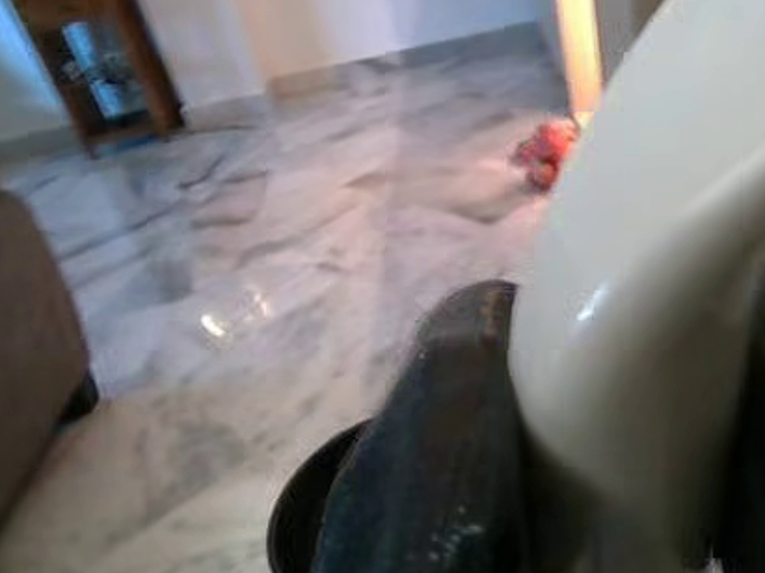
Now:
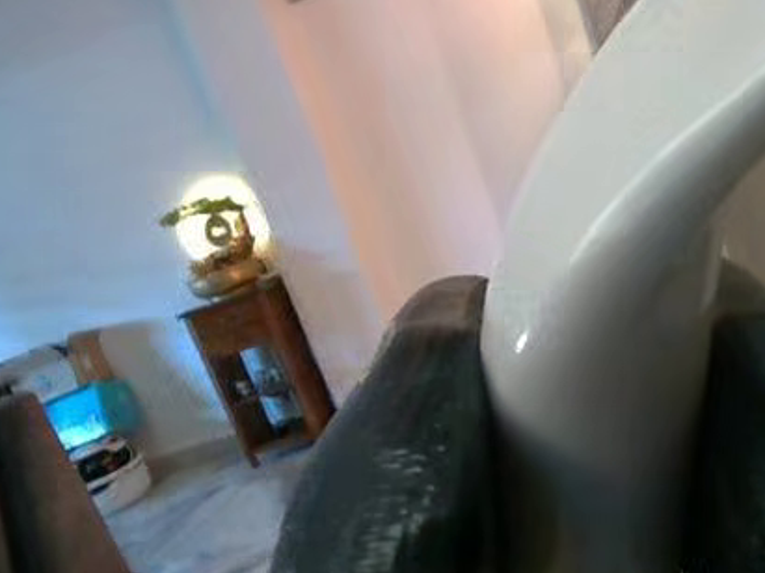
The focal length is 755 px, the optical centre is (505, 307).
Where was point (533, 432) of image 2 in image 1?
moved
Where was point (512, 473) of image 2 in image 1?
on the gripper
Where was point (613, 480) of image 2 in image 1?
on the gripper
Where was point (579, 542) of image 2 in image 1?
on the gripper
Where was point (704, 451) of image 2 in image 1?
on the gripper
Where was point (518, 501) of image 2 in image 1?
on the gripper
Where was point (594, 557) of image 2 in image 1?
on the gripper
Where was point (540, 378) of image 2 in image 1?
moved
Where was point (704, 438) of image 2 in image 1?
on the gripper
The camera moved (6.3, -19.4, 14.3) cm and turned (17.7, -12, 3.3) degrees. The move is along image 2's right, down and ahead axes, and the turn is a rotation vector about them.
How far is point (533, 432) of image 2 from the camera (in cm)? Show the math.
Match in image 1: it moved, so can't triangulate
Depth ≈ 6.7 cm
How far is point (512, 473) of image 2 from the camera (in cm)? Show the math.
Match in image 1: it moves with the camera, so can't triangulate
Depth ≈ 7.0 cm
